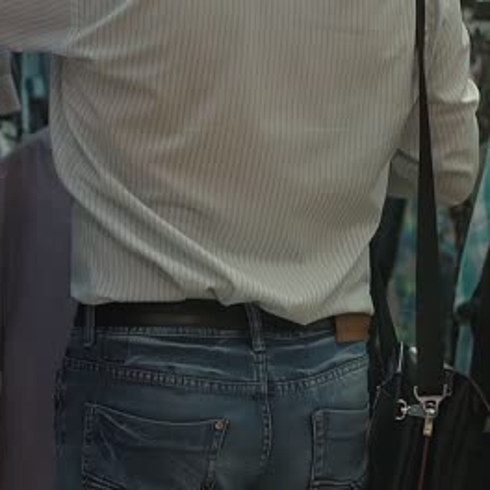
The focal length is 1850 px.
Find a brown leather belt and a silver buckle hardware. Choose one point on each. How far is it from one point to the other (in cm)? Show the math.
Brown leather belt: pixel (212, 318), depth ≈ 222.5 cm
Silver buckle hardware: pixel (424, 409), depth ≈ 233.2 cm
Offset across the image ≈ 30.0 cm
Depth offset = 233.2 − 222.5 = 10.7 cm
Straight-line distance = √(offset across the image² + depth offset²) = √(30.0² + 10.7²) = 31.9 cm
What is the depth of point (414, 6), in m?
2.244
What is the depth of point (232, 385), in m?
2.203
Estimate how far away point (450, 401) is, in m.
2.341
